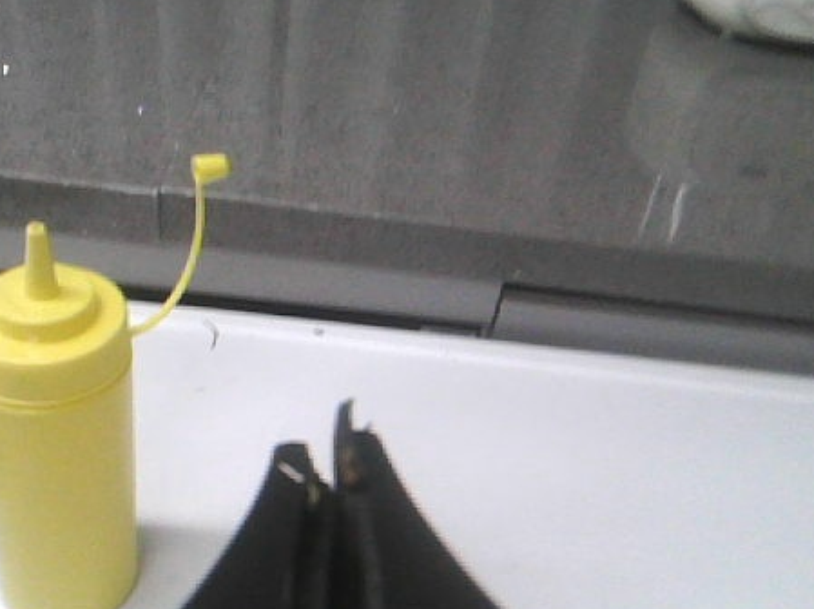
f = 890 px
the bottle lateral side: left
